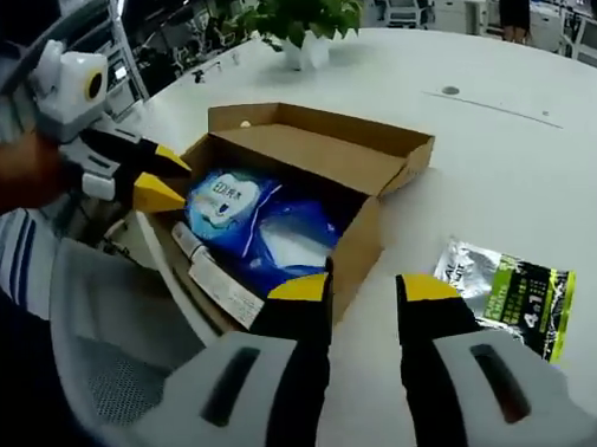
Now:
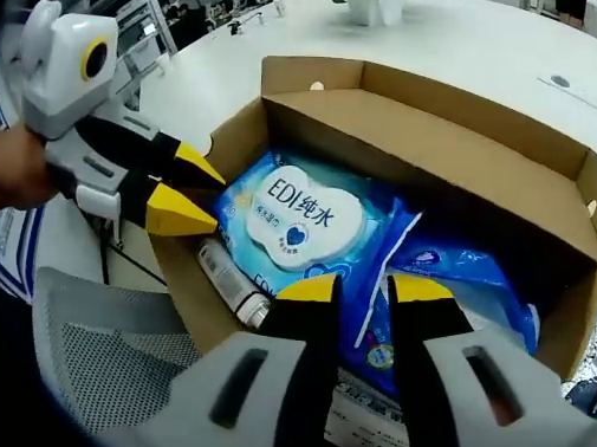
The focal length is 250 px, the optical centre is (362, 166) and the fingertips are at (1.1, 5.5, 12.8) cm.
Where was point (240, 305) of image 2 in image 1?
[193, 253]
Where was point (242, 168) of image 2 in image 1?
[199, 179]
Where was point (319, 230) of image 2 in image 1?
[235, 202]
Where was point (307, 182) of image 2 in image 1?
[233, 181]
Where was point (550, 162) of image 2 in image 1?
[390, 150]
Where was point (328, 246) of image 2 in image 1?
[237, 209]
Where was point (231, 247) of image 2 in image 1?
[191, 223]
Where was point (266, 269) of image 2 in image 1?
[208, 229]
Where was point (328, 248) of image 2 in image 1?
[237, 210]
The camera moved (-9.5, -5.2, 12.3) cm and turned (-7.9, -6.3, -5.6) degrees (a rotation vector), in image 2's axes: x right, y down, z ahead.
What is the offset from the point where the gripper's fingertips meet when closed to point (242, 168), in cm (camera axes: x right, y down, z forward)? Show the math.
Match in image 1: (199, 179)
Lens distortion: noticeable, but triangulation still works here
Corrected for the turn = (199, 179) rotated by (7.9, 6.3, 5.6) degrees = (236, 131)
Disparity in y = 131 - 168 = -37 px
Pixels from centre = 131 - 166 = -35 px
Depth = (focal length · move down - pixels from centre · move ahead) / disparity = (250 · (-5.2) - (-35) · 12.3) / (-37) = (-1300 - (-430.5)) / (-37) = -869.5 / (-37) = 23.5 cm
Right of the camera ≈ -12.3 cm
Down from the camera ≈ 0.3 cm
From the fingertips = (right, down, depth) - fingertips = (-12.3, 0.3, 23.5) - (1.1, 5.5, 12.8) = (-13.4, -5.2, 10.7) cm
If I closed now, would that point be between the fingertips? no
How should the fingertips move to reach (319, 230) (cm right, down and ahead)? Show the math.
Match in image 1: (235, 202)
Lens distortion: noticeable, but triangulation still works here
Corrected for the turn = (235, 202) rotated by (7.9, 6.3, 5.6) degrees = (268, 156)
Disparity in y = 156 - 230 = -74 px
Pixels from centre = 156 - 166 = -10 px
Depth = (focal length · move down - pixels from centre · move ahead) / disparity = (250 · (-5.2) - (-10) · 12.3) / (-74) = (-1300 - (-123)) / (-74) = -1177 / (-74) = 15.9 cm
Right of the camera = (x - centre x) · depth / focal length = (319 - 362) · 15.9 / 250 = -2.7 cm
Down from the camera = (y - centre y) · depth / focal length = (230 - 166) · 15.9 / 250 = 4.1 cm
From the fingertips = (right, down, depth) - fingertips = (-2.7, 4.1, 15.9) - (1.1, 5.5, 12.8) = (-3.8, -1.4, 3.1) cm
If I closed now, would that point be between the fingertips? no
